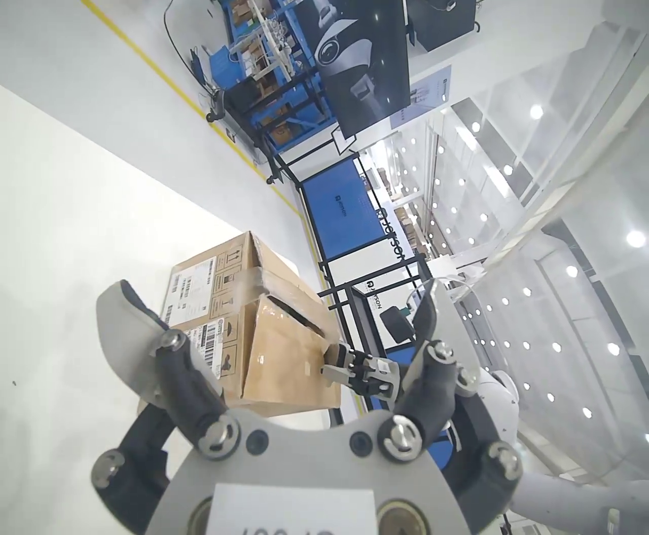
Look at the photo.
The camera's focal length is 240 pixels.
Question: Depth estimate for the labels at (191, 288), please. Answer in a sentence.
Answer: In this image, the depth of the labels at (191, 288) is roughly 37 cm.

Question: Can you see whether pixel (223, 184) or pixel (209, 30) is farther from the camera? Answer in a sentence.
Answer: Measured from the camera, the farther of pixel (223, 184) and pixel (209, 30) is pixel (209, 30).

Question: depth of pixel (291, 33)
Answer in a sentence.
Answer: From the lens, pixel (291, 33) is about 304 cm away.

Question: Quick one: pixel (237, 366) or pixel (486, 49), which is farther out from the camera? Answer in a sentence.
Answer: Between pixel (237, 366) and pixel (486, 49), the one that lies farther from the camera is pixel (486, 49).

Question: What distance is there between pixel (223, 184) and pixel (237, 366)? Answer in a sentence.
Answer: The real-world distance between pixel (223, 184) and pixel (237, 366) is approximately 198 cm.

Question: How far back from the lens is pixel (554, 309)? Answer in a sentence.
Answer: Pixel (554, 309) lies at roughly 406 cm from the camera.

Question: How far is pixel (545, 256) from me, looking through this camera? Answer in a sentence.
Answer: The camera depth at pixel (545, 256) is 409 cm.

